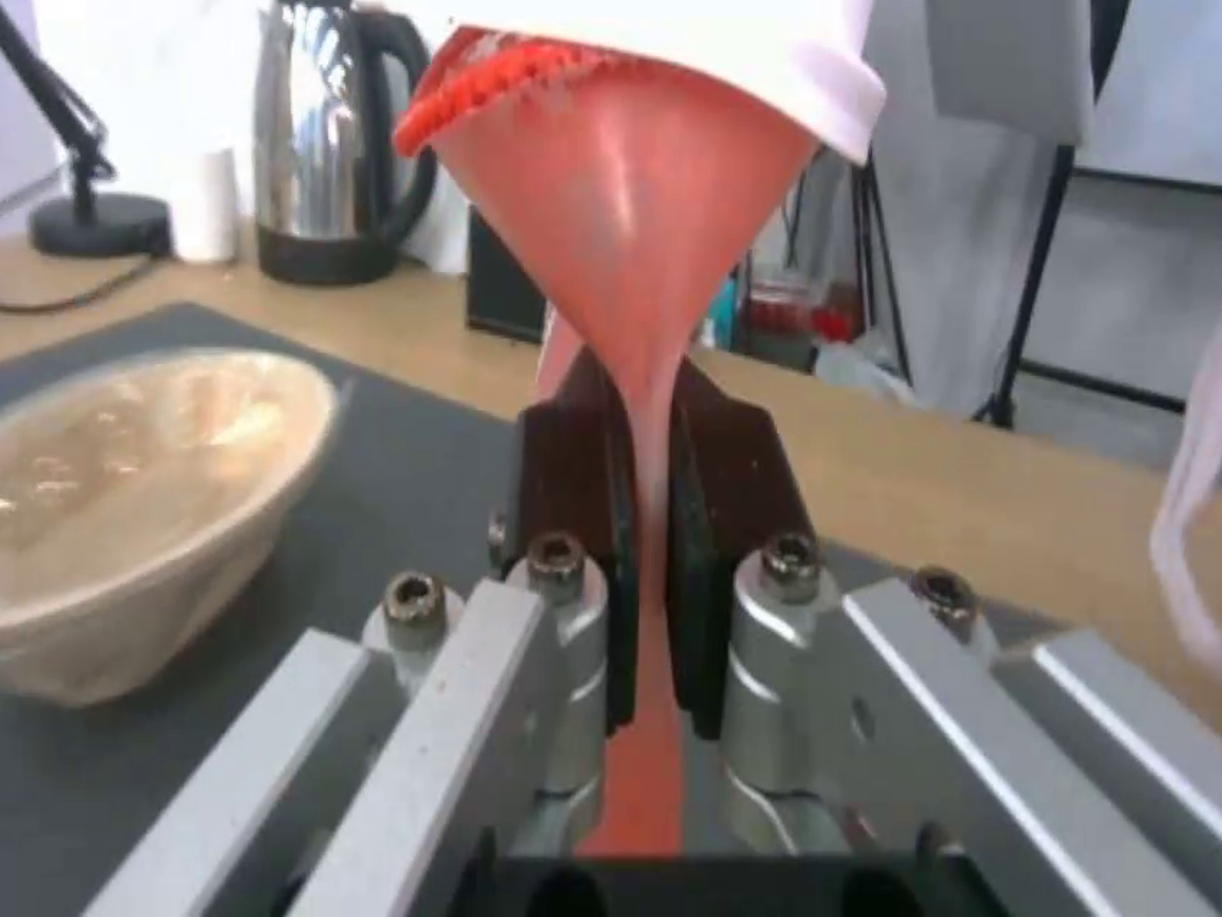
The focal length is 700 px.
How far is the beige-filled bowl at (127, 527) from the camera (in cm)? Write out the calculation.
Actual size ~ 13.4 cm
Edge pixels: (8, 407), (214, 614)
Apparent size = sqrt((214 - 8)**2 + (614 - 407)**2) = 292 px
Distance from the camera = focal length * actual size / apparent size = 700 * 13.4 / 292 = 32.1 cm
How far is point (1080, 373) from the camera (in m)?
2.432
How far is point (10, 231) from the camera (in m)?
1.091
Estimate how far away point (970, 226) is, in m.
2.663
